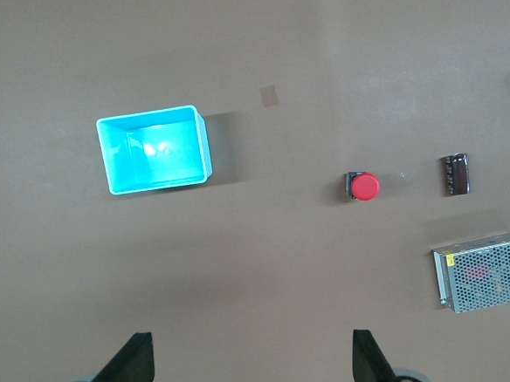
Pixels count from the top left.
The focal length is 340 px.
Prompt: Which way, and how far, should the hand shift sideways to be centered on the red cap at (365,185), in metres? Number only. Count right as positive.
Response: 0.132

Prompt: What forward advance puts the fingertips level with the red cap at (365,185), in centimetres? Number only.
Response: 30.8

